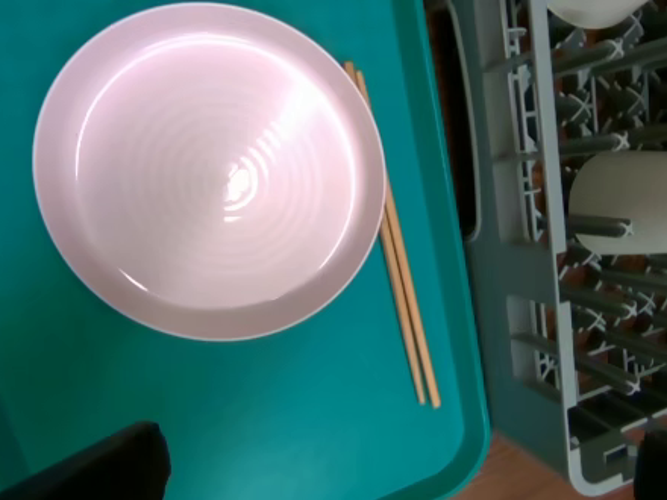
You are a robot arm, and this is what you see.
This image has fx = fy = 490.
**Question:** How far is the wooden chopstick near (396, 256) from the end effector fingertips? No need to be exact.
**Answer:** roughly 10 in

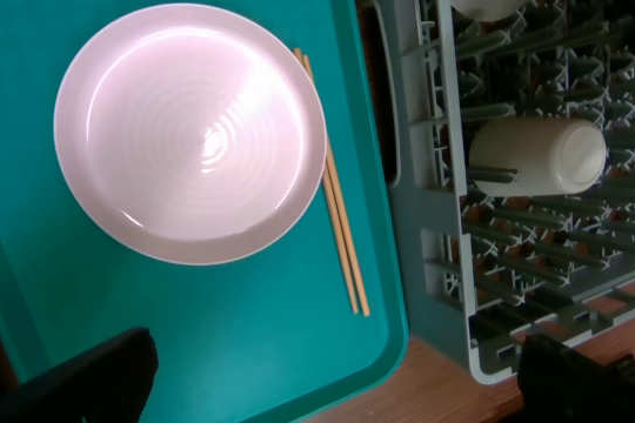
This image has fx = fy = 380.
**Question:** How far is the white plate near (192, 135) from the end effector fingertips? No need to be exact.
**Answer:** roughly 9 in

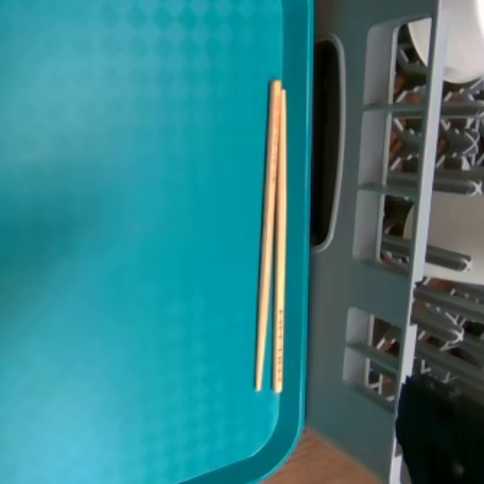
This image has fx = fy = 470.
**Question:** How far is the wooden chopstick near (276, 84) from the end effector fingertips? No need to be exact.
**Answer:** roughly 11 in

